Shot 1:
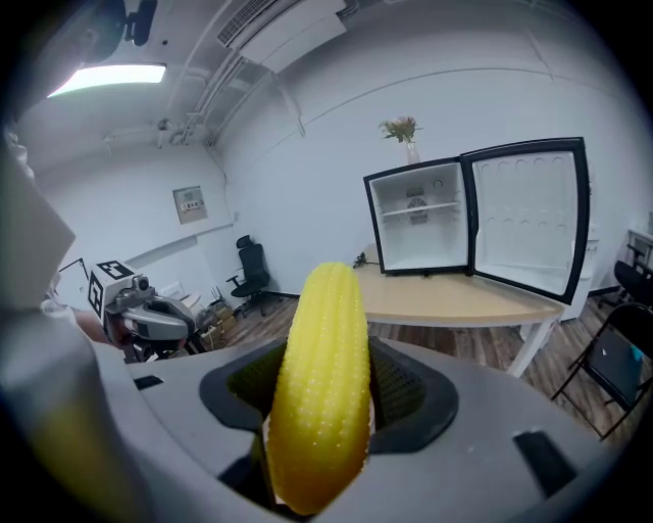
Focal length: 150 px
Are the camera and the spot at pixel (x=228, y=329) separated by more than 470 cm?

No.

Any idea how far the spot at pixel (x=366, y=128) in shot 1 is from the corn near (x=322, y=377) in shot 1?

I get 163 cm.

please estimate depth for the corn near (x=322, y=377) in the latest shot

7 cm or so.

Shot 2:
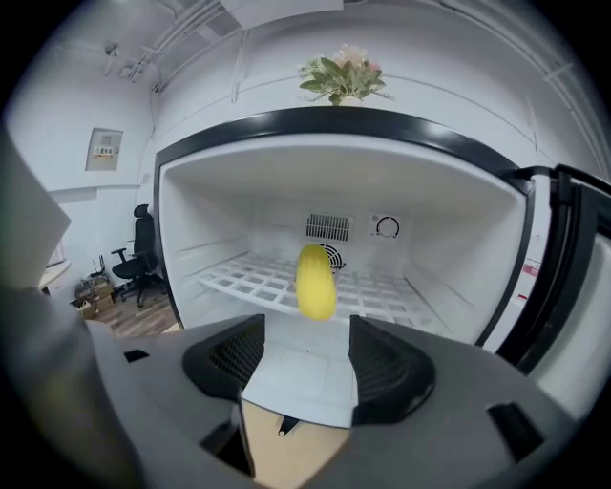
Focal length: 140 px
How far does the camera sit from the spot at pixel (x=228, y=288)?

Approximately 18 cm.

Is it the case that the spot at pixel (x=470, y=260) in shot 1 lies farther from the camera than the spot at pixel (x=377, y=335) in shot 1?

No.

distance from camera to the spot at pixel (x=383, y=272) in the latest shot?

It's roughly 28 cm from the lens.

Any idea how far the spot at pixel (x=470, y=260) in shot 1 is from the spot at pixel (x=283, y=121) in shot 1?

I get 218 cm.

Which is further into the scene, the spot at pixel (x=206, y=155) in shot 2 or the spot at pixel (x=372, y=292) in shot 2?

The spot at pixel (x=372, y=292) in shot 2, by depth.

